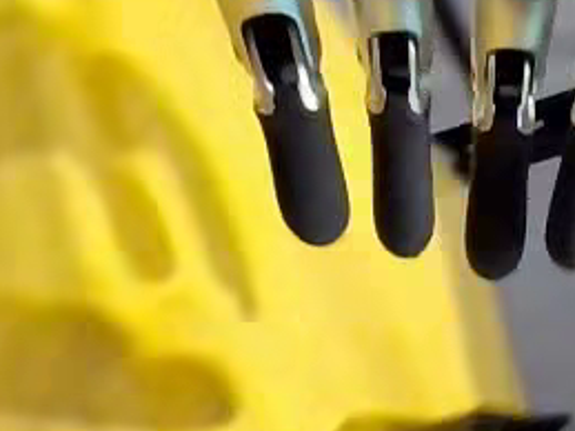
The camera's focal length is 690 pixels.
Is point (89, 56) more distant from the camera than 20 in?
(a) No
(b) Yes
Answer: a
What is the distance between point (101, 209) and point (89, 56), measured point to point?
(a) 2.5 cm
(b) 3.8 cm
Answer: b
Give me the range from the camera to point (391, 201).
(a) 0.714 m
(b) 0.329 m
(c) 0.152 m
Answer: c
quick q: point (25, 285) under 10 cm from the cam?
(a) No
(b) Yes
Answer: a
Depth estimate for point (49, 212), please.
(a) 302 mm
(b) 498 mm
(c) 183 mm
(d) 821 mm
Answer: c
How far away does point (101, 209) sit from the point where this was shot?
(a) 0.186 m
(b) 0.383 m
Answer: a
